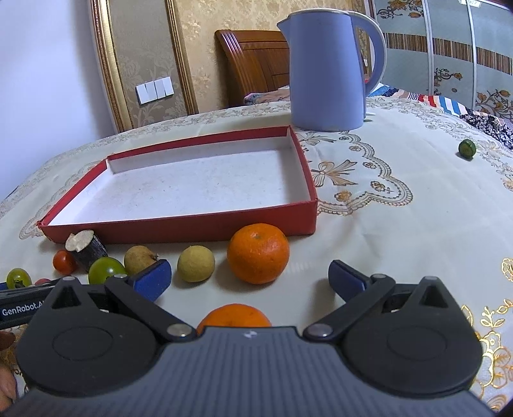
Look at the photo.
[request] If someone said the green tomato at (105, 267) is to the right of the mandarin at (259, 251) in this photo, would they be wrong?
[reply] Yes.
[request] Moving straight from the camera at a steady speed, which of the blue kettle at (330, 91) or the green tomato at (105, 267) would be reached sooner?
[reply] The green tomato.
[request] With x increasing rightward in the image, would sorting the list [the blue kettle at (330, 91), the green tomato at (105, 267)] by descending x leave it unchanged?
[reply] Yes.
